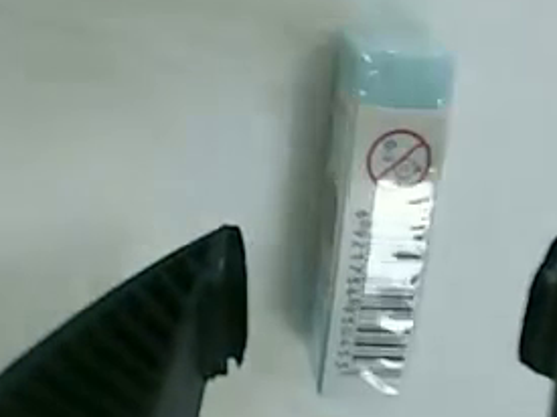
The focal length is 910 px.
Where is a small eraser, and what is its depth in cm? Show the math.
Position in the image: (393, 92)
Edges: (325, 208), (429, 220)
Span in pixels = sqrt((429 - 325)^2 + (220 - 208)^2) = 105 px
Real span ≈ 2.0 cm
Depth = focal length * real span / span in pixels = 910 * 2.0 / 105 = 17.3 cm
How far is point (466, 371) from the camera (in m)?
0.197
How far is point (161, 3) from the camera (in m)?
0.163
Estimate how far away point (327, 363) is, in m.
0.177
